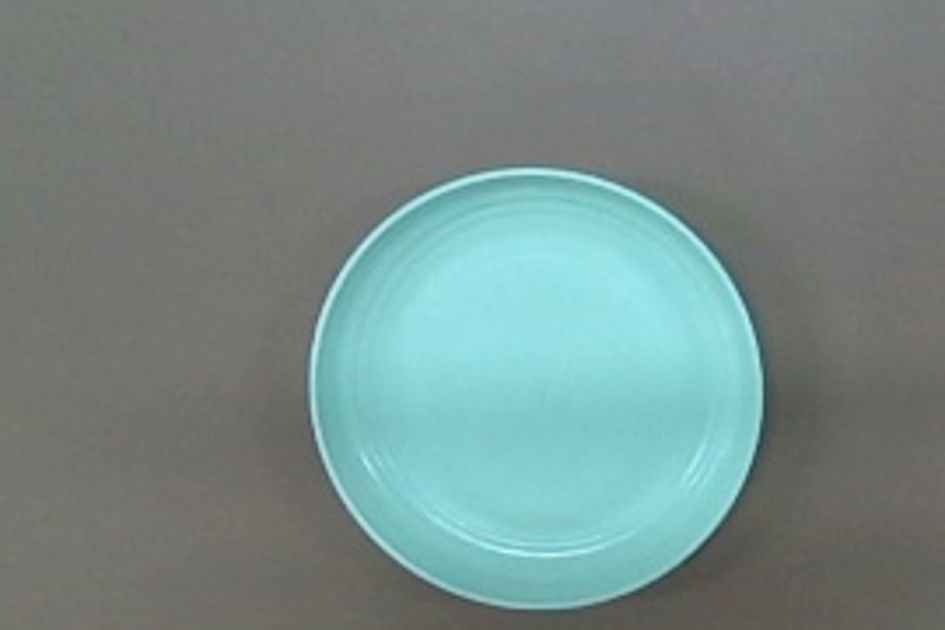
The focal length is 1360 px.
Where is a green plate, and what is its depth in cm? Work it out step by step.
Location: (537, 386)
Edge pixels: (309, 390), (764, 390)
Span in the image = 764 - 309 = 455 px
Physical span ≈ 19.9 cm
Depth = focal length × physical span / span in the image = 1360 × 19.9 / 455 = 59.5 cm
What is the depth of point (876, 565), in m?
0.629
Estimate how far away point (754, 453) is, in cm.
62.0
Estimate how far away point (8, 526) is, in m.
0.635
